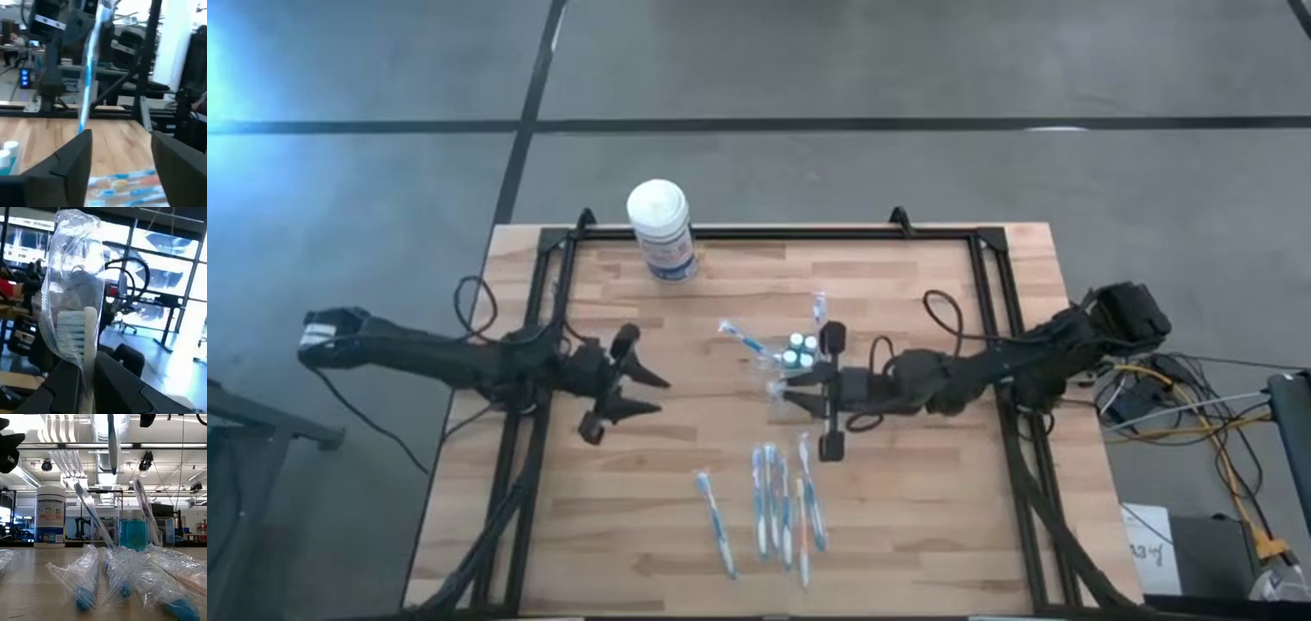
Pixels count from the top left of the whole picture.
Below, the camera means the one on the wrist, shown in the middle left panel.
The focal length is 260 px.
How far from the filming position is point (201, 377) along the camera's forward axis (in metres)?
3.352

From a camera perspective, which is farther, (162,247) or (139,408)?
(162,247)

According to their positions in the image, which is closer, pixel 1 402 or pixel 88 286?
pixel 88 286

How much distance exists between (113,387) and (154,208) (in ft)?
14.624

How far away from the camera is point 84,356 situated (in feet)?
0.323

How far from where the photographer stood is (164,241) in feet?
14.664

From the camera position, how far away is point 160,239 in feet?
14.609

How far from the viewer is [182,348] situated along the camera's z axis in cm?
450.7

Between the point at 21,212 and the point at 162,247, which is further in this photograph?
the point at 162,247

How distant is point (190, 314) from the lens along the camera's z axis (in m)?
4.735

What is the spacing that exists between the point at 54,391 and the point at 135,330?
4.585 metres

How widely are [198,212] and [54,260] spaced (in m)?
4.771

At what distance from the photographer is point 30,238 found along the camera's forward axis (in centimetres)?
366.1

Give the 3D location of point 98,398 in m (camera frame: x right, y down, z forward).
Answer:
(-0.002, 0.031, 0.090)

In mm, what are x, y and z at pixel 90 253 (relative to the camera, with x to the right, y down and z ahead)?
(-6, -22, 99)

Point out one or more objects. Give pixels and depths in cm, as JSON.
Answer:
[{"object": "wrapped toothbrush", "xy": [71, 320], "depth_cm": 9.8}]

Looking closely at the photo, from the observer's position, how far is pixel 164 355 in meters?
3.920

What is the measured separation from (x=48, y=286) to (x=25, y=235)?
3.872 m
